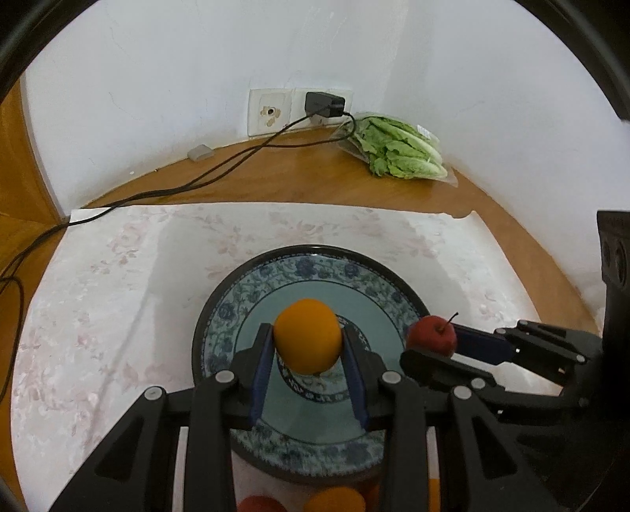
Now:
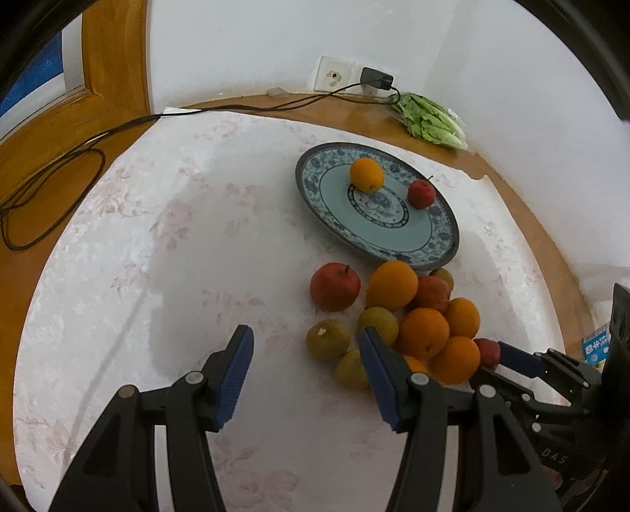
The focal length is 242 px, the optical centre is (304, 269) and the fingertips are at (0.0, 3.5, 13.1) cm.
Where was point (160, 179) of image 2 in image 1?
[64, 354]
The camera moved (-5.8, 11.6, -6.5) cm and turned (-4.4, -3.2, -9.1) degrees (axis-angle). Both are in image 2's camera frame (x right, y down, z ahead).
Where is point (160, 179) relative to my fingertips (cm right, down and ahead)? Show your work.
Match in image 1: (64, 354)
Lens distortion: too large to triangulate
Depth ≈ 19.1 cm
Right of the camera ≈ -13.8 cm
Down from the camera ≈ -8.6 cm
From the fingertips = (right, down, depth) - fingertips = (-13.8, -8.6, 19.1) - (0.0, 3.5, 13.1) = (-13.8, -12.1, 6.0) cm
Between the fingers? no
